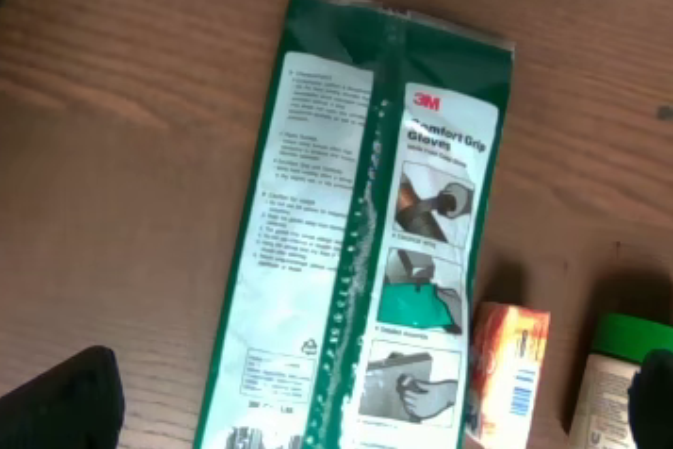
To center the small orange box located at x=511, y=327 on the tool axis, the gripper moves 7.4 cm right and 14.6 cm down.
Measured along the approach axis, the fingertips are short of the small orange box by 18.2 cm.
